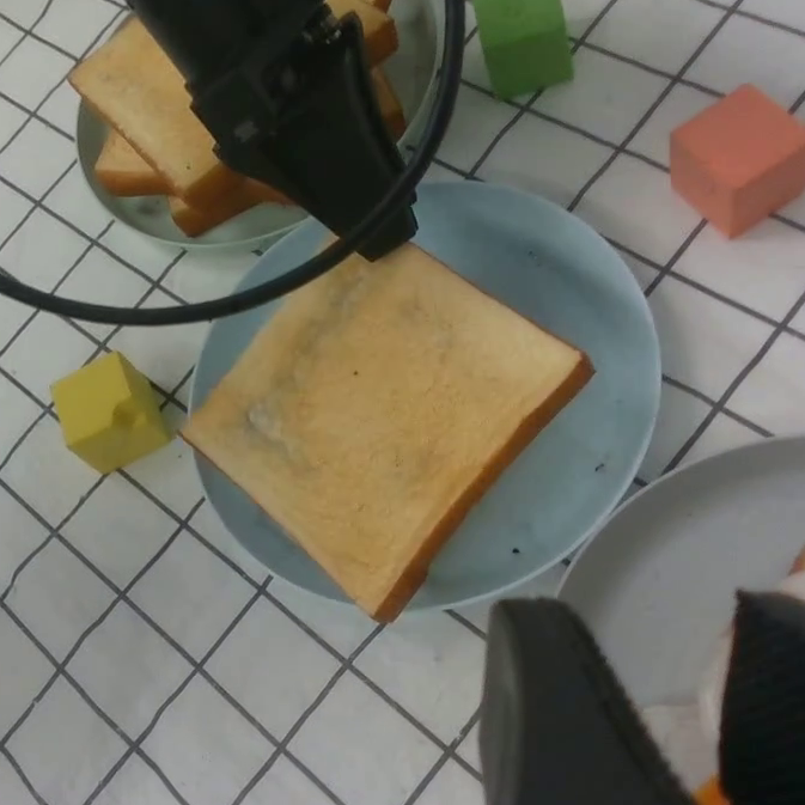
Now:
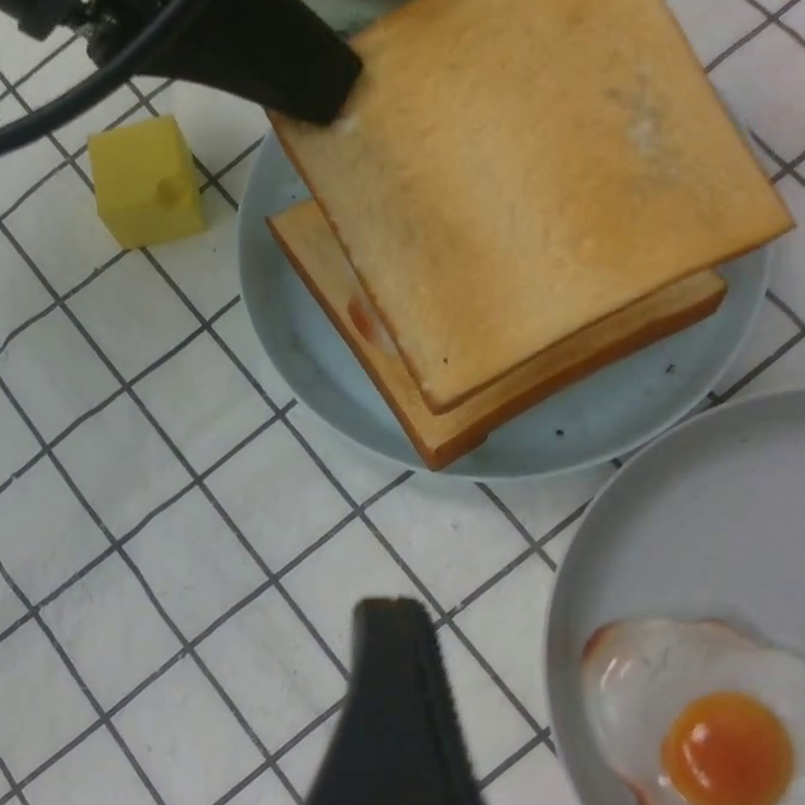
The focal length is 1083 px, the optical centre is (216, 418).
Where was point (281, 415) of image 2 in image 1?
[263, 590]
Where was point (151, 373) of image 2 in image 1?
[141, 578]
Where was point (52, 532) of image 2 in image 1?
[74, 747]
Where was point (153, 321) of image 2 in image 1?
[137, 531]
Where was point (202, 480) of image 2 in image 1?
[202, 666]
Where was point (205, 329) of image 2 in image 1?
[183, 528]
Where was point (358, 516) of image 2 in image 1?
[347, 669]
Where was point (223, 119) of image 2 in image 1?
[170, 349]
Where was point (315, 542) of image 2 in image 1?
[312, 703]
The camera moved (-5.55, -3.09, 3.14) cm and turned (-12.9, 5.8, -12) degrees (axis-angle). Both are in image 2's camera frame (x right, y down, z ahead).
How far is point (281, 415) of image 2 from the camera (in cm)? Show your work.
Same point in image 1: (263, 590)
Lens distortion: small
With the camera's turn undone = (263, 590) rotated by (12.9, -5.8, 12) degrees = (143, 341)
Parallax in x = 143 − 281 = -138 px
Pixels from centre = 143 − 216 = -73 px
Depth = (focal length × move right − pixels from centre × move ahead) / parallax = (1083 × (-5.55) − (-73) × 3.14) / (-138) = (-6010.65 − (-229.22)) / (-138) = -5781.43 / (-138) = 41.9 cm
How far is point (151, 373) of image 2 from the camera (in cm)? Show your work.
Same point in image 1: (141, 578)
Lens distortion: small
With the camera's turn undone = (141, 578) rotated by (12.9, -5.8, 12) degrees = (24, 304)
Parallax in x = 24 − 151 = -127 px
Pixels from centre = 24 − 216 = -192 px
Depth = (focal length × move right − pixels from centre × move ahead) / parallax = (1083 × (-5.55) − (-192) × 3.14) / (-127) = (-6010.65 − (-602.88)) / (-127) = -5407.77 / (-127) = 42.6 cm
